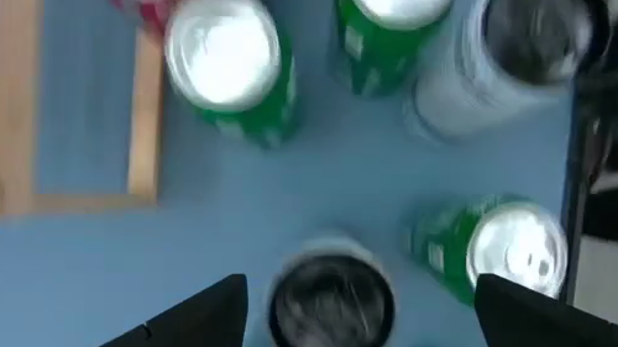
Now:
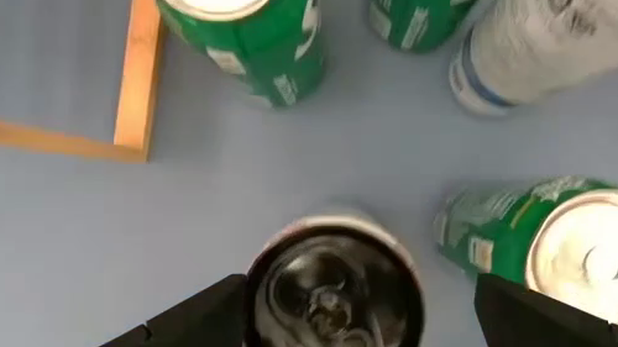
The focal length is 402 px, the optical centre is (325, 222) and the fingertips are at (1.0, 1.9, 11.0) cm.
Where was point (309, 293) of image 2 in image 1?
[312, 300]
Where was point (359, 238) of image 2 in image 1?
[345, 260]
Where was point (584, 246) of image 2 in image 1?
[503, 245]
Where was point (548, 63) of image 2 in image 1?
[470, 114]
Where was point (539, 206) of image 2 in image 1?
[472, 218]
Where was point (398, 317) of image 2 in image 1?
[378, 310]
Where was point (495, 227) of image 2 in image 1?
[444, 236]
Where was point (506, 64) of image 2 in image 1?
[442, 113]
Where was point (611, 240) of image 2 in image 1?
[522, 239]
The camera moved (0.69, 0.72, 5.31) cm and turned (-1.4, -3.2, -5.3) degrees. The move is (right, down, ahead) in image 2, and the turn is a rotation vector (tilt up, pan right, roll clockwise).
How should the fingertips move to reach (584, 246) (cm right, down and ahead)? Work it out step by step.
Same point in image 1: (503, 245)
Lens distortion: small
Corrected for the turn = (503, 245) rotated by (1.4, 3.2, 5.3) degrees = (528, 253)
Disparity in x = 528 − 584 = -56 px
Pixels from centre = 528 − 325 = 203 px
Depth = (focal length × move right − pixels from centre × move ahead) ÷ disparity = (402 × 0.69 − 203 × 5.31) ÷ (-56) = (277.38 − 1077.93) ÷ (-56) = -800.55 ÷ (-56) = 14.3 cm
Right of the camera = (x − centre x) × depth ÷ focal length = (584 − 325) × 14.3 ÷ 402 = 9.2 cm
Down from the camera = (y − centre y) × depth ÷ focal length = (246 − 222) × 14.3 ÷ 402 = 0.9 cm
From the fingertips = (right, down, depth) − fingertips = (9.2, 0.9, 14.3) − (1.0, 1.9, 11.0) = (8.2, -1.0, 3.3) cm
Between the fingers? no
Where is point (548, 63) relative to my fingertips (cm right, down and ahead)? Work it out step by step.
Same point in image 1: (470, 114)
Lens distortion: small
Corrected for the turn = (470, 114) rotated by (1.4, 3.2, 5.3) degrees = (507, 116)
Disparity in y = 116 − 63 = 53 px
Pixels from centre = 116 − 222 = -106 px
Depth = (focal length × move down − pixels from centre × move ahead) ÷ disparity = (402 × 0.72 − (-106) × 5.31) ÷ 53 = (289.44 − (-562.86)) ÷ 53 = 852.3 ÷ 53 = 16.1 cm
Right of the camera = (x − centre x) × depth ÷ focal length = (548 − 325) × 16.1 ÷ 402 = 8.9 cm
Down from the camera = (y − centre y) × depth ÷ focal length = (63 − 222) × 16.1 ÷ 402 = -6.4 cm
From the fingertips = (right, down, depth) − fingertips = (8.9, -6.4, 16.1) − (1.0, 1.9, 11.0) = (7.9, -8.3, 5.1) cm
Between the fingers? no
